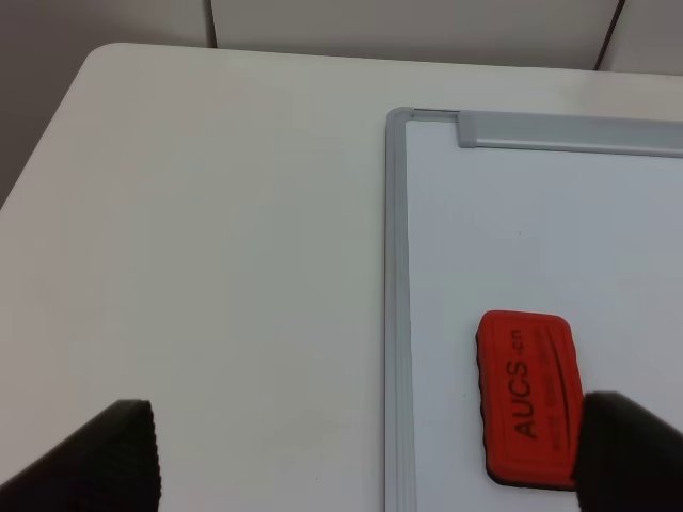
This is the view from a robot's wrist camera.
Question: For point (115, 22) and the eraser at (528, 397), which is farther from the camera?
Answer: point (115, 22)

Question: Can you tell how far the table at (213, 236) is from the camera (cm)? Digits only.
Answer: 48.8

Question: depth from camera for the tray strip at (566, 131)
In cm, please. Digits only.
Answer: 57.3

